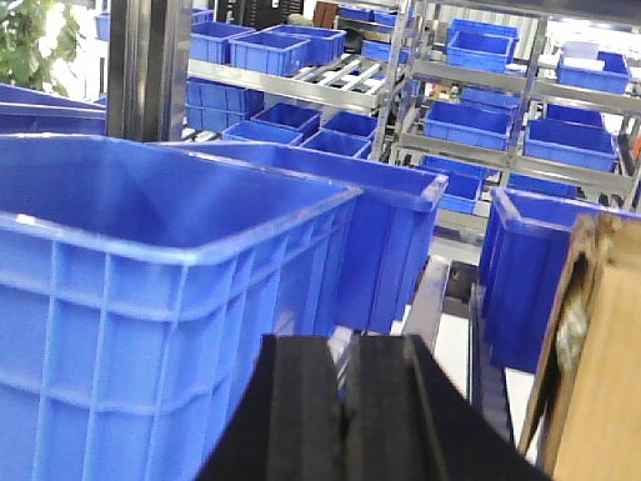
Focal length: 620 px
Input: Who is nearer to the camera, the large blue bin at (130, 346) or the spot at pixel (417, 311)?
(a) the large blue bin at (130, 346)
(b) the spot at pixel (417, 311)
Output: a
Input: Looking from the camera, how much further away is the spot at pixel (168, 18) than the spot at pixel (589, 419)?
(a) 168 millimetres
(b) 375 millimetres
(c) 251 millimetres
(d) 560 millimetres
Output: d
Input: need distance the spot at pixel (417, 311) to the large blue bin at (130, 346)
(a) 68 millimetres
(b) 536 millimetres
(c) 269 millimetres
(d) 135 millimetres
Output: b
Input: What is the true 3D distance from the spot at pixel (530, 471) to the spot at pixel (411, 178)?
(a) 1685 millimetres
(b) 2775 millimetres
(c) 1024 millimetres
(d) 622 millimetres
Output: c
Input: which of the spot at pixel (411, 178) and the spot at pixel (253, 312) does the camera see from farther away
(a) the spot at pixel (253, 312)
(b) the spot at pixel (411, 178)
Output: b
